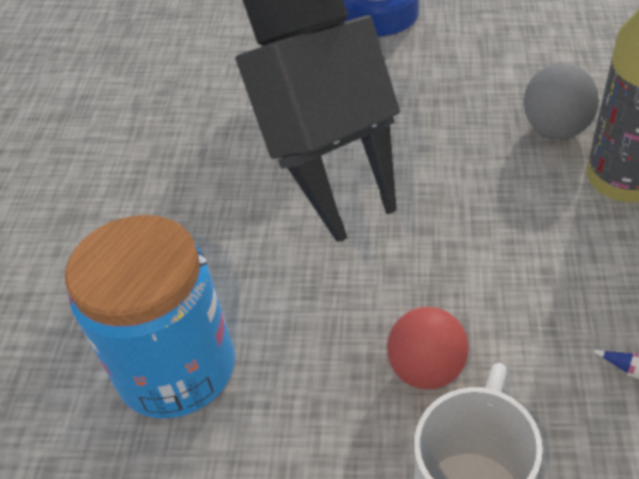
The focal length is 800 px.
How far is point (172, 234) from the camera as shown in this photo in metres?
0.508

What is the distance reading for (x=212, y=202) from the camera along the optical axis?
697 mm

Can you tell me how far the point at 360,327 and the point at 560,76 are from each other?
27.8 centimetres

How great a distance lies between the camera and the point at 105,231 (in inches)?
20.24

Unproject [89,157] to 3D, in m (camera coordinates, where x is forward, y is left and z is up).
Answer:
(0.745, 0.203, 0.074)

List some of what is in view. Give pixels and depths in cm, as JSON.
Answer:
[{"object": "mug", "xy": [477, 465], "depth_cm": 51.7}, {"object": "ball", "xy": [560, 100], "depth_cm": 66.3}, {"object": "jar", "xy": [151, 314], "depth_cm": 48.0}]

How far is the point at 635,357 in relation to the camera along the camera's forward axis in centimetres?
54.1

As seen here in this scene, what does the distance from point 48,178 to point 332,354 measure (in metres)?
0.315

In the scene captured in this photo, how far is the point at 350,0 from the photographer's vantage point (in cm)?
81.4

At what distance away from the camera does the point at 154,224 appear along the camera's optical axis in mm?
514

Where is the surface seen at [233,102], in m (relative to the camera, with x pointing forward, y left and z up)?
(0.779, 0.081, 0.131)

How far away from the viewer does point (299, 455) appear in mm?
540

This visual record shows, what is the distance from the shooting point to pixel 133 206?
0.701m
